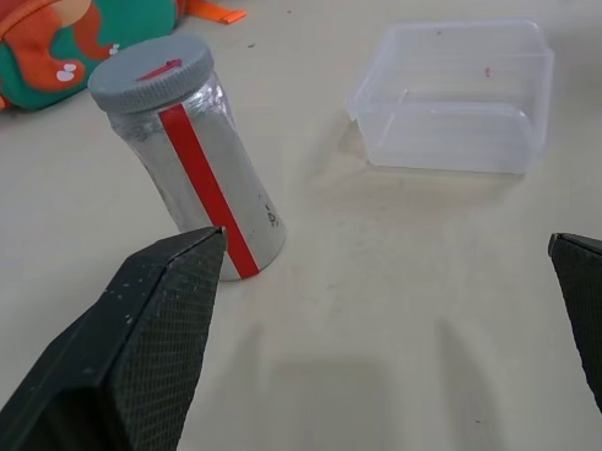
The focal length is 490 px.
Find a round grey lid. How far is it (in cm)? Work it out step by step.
Position in the image: (155, 72)
Endpoints: (93, 93), (210, 54)
Size in pixels = √((210 - 93)² + (93 - 54)²) = 123 px
True size ≈ 4.6 cm
Depth = focal length · true size / size in pixels = 490 · 4.6 / 123 = 18.3 cm
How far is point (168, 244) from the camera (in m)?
0.085
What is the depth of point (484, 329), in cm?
19.0
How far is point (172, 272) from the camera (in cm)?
7.4
